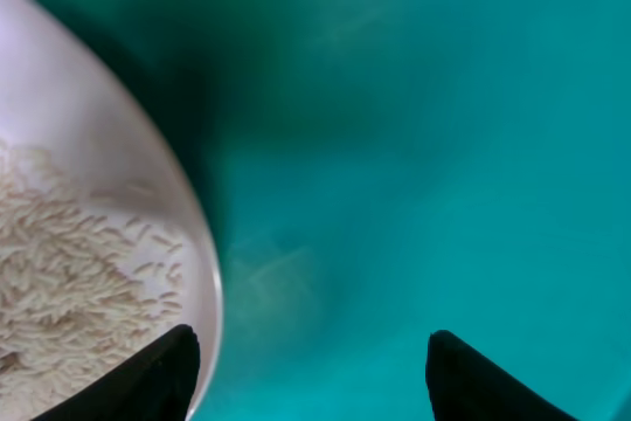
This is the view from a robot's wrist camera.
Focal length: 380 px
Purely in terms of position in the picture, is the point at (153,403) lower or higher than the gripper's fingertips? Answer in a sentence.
The point at (153,403) is lower in the picture.
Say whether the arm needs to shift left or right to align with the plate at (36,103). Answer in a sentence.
That's left.
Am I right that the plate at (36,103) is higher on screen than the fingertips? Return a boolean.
True.
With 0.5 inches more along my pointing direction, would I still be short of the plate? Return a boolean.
True
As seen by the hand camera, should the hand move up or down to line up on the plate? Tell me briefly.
Up, in the image.
